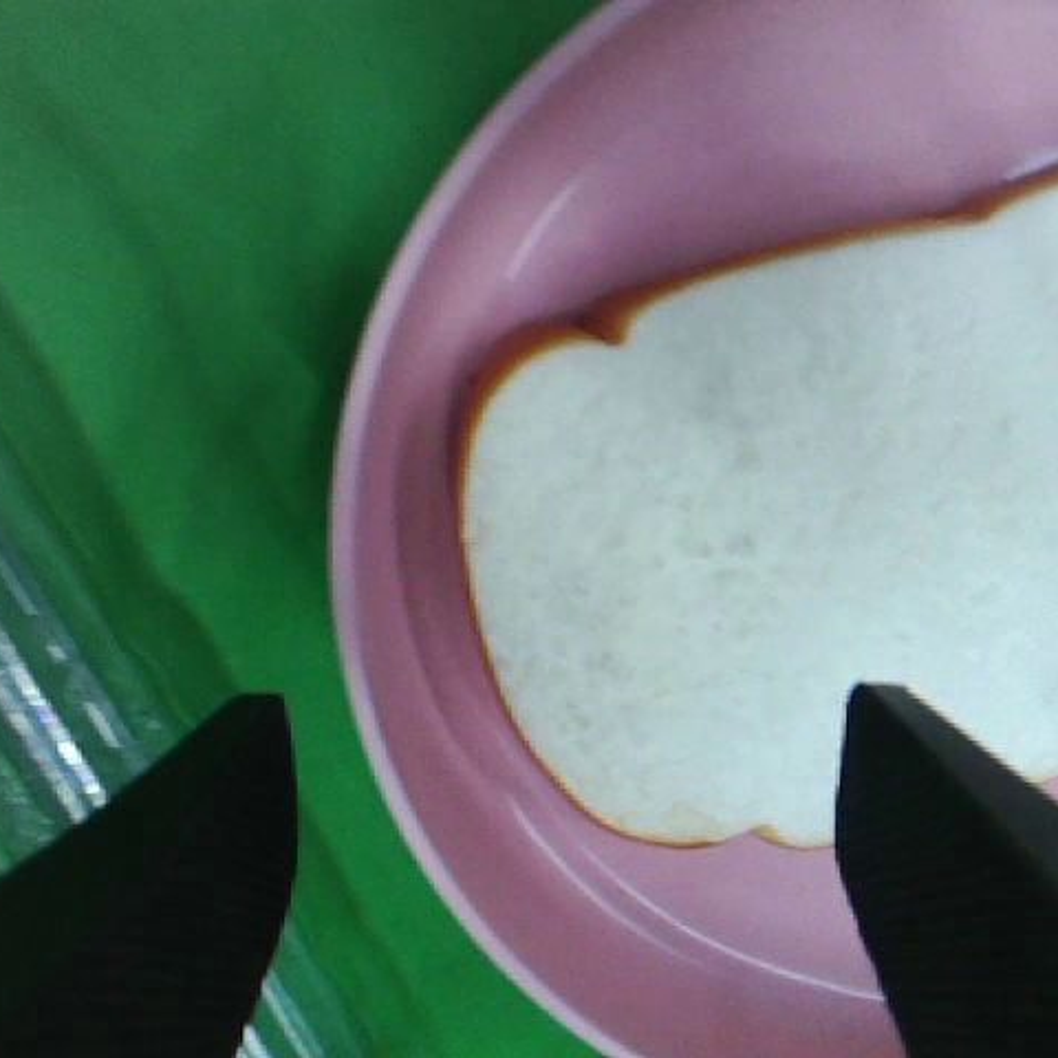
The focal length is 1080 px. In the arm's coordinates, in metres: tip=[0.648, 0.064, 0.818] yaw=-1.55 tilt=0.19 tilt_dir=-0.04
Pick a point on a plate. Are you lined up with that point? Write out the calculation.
Plate: pixel (686, 133)
Where the gripper would land: (550, 606)
Offset right in the image ≈ 0.021 m
Offset up in the image ≈ 0.077 m
Image right, in the arm's axes = (cos(yaw), sin(yaw)) = (cos(-1.55), sin(-1.55)) = (0.021, -1.000)
Image up, in the arm's axes = (-sin(yaw), cos(yaw)) = (1.000, 0.021)
Move = offset right * image right + offset up * image up = 0.021 * (0.021, -1.000) + 0.077 * (1.000, 0.021) = (0.077, -0.019) m
Goal = tip + move = (0.648, 0.064) + (0.077, -0.019) = (0.725, 0.045) m
Distance to move = sqrt(0.077^2 + (-0.019)^2) = 0.079 m
Lined up (within 0.02 m)? 0.079 >= 0.02, so no
